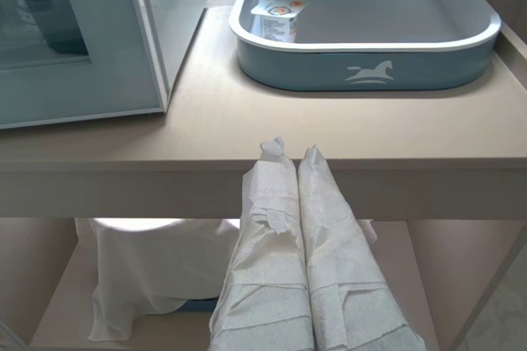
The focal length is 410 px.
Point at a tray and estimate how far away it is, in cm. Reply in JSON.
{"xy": [399, 29], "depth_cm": 63.9}
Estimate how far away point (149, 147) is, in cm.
45.2
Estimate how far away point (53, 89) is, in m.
0.459
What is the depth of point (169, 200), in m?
0.480
